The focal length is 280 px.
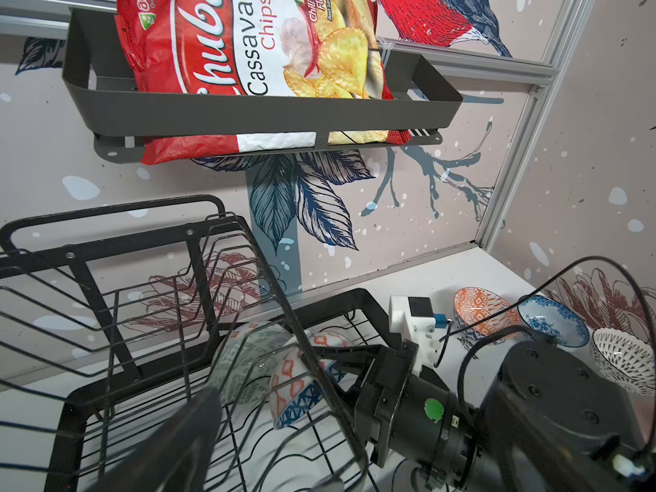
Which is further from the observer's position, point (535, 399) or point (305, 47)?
point (305, 47)

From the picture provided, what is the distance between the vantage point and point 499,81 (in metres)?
0.555

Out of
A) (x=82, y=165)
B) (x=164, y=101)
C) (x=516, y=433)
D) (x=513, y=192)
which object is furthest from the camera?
(x=513, y=192)

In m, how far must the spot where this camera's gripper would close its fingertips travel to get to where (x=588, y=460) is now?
0.063

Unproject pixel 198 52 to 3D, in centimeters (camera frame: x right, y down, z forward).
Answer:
(-11.6, -16.4, 25.9)

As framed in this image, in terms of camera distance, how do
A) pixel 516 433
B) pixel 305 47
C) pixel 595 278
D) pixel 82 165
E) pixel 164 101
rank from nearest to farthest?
pixel 516 433
pixel 164 101
pixel 305 47
pixel 82 165
pixel 595 278

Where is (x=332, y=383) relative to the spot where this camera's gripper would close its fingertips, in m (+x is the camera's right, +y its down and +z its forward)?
(-0.003, 0.063, 0.148)

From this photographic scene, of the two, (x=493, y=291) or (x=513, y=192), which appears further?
(x=513, y=192)

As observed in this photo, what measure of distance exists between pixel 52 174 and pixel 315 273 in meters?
0.422

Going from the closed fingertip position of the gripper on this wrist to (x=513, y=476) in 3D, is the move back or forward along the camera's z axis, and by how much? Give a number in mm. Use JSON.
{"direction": "back", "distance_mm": 18}

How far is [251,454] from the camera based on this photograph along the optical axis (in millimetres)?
339

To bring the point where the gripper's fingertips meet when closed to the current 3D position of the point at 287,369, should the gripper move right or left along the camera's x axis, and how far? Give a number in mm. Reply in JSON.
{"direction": "left", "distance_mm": 47}

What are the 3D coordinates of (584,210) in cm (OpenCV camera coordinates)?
(56.9, -7.3, 56.3)

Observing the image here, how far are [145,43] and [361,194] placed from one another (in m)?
0.400

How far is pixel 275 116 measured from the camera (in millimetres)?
266

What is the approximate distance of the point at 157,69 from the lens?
25.0cm

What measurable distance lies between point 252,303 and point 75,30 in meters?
0.437

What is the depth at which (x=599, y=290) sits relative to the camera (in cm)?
56.7

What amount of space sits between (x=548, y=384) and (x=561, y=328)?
0.484 m

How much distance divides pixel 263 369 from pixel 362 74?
1.294 ft

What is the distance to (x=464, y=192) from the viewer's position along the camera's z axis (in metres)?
0.691

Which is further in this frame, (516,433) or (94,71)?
(94,71)

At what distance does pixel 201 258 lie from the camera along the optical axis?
330 mm

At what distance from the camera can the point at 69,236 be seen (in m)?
0.404

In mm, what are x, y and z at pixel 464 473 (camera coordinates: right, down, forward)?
(98, 152, 192)

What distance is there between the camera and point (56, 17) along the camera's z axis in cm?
26.4

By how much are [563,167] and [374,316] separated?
21.50 inches
